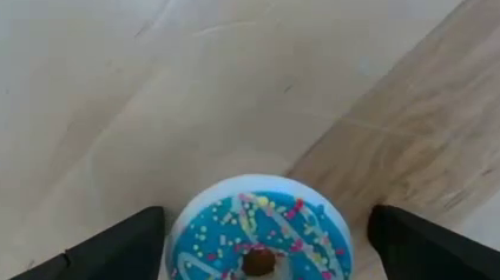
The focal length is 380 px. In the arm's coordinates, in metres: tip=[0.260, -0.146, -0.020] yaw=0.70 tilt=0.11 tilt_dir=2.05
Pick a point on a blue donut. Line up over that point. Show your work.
Blue donut: at (258, 261)
Spot straight below the gripper: (275, 226)
Offset right in the image ≈ -0.006 m
Offset up in the image ≈ 0.000 m
Image right, in the arm's axes = (cos(yaw), sin(yaw)) = (cos(0.70), sin(0.70)) = (0.765, 0.644)
Image up, in the arm's axes = (-sin(yaw), cos(yaw)) = (-0.644, 0.765)
Move = offset right * image right + offset up * image up = -0.006 * (0.765, 0.644) + 0.000 * (-0.644, 0.765) = (-0.005, -0.004) m
Target = tip + move = (0.260, -0.146) + (-0.005, -0.004) = (0.255, -0.150) m
Length of the move = sqrt((-0.005)^2 + (-0.004)^2) = 0.006 m
Lined up before moving (within 0.02 m)? 0.006 < 0.02, so yes
